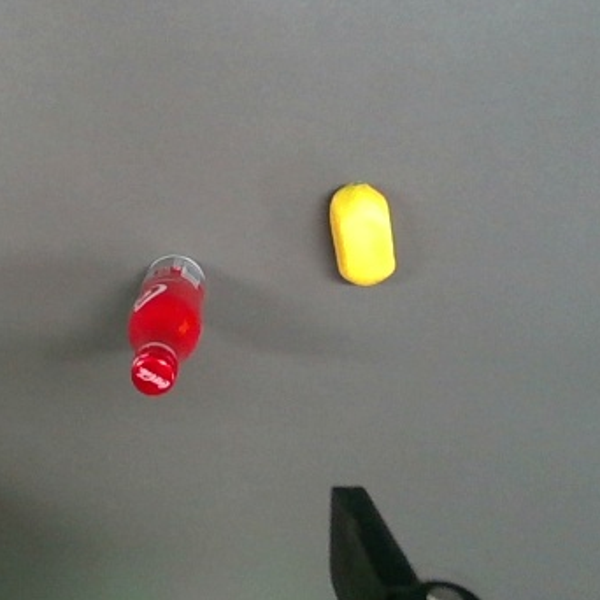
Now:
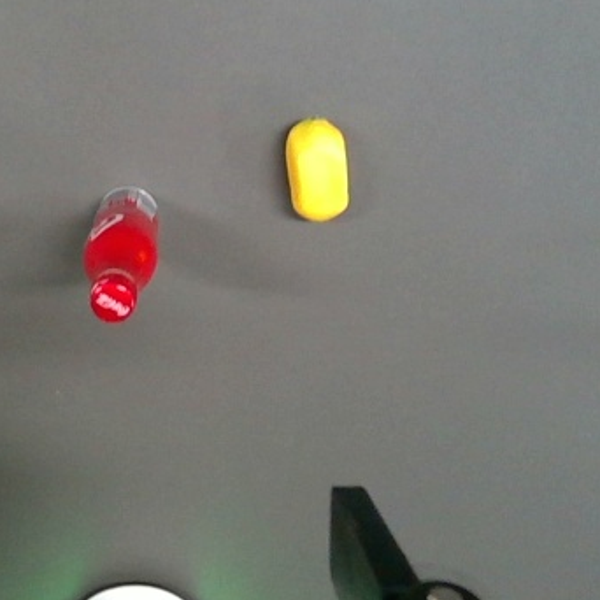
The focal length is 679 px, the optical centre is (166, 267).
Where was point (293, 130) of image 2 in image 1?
[337, 196]
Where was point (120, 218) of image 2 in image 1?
[163, 289]
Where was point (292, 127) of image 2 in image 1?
[335, 192]
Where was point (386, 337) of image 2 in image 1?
[444, 402]
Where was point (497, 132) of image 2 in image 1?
[550, 190]
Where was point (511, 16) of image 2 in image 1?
[557, 74]
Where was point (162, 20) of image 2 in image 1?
[203, 94]
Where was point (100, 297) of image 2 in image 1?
[141, 371]
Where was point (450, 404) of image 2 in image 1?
[516, 472]
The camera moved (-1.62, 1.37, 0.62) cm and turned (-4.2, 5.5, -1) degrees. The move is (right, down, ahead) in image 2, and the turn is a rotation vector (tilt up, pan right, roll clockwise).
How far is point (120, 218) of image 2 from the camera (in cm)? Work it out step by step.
Match in image 1: (163, 289)
Lens distortion: small
With the camera's turn undone = (163, 289) rotated by (4.2, -5.5, 1) degrees = (98, 239)
Disparity in x = 98 - 120 = -22 px
Pixels from centre = 98 - 166 = -68 px
Depth = (focal length * move right - pixels from centre * move ahead) / disparity = (679 * (-1.62) - (-68) * 0.62) / (-22) = (-1099.98 - (-42.16)) / (-22) = -1057.82 / (-22) = 48.1 cm
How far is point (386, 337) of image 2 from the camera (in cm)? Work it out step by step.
Match in image 1: (444, 402)
Lens distortion: small
With the camera's turn undone = (444, 402) rotated by (4.2, -5.5, 1) degrees = (366, 351)
Disparity in x = 366 - 386 = -20 px
Pixels from centre = 366 - 166 = 200 px
Depth = (focal length * move right - pixels from centre * move ahead) / disparity = (679 * (-1.62) - 200 * 0.62) / (-20) = (-1099.98 - 124) / (-20) = -1223.98 / (-20) = 61.2 cm
